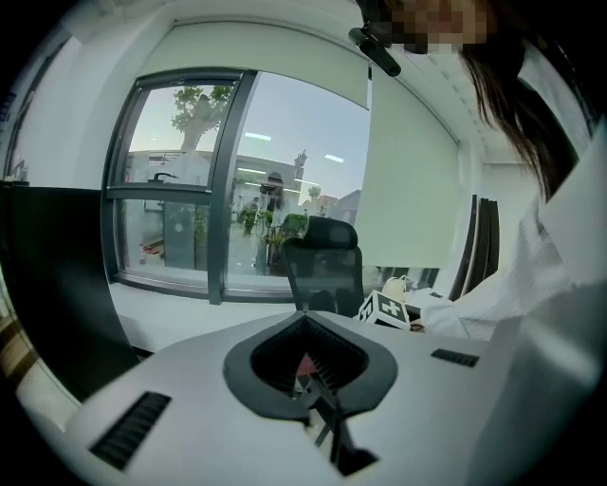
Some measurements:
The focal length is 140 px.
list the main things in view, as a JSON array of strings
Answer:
["office chair", "window", "roller blinds", "white box with black markings", "black gripper part", "person with long dark hair", "white table", "black panel"]
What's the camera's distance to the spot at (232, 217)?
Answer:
Roughly 81.1 cm.
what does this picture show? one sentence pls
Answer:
A fisheye view of a bright office with a black mesh-backed chair by a large window, a white box with black markings, a person with long dark hair at the right, and a black gripper part in the foreground.
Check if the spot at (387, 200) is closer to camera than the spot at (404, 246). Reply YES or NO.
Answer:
YES.
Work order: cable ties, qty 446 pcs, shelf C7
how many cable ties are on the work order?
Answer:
The work order lists 446 pcs of cable ties.
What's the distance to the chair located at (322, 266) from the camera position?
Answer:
Roughly 73.9 cm.
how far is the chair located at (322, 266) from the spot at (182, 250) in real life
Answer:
Roughly 90.5 cm.
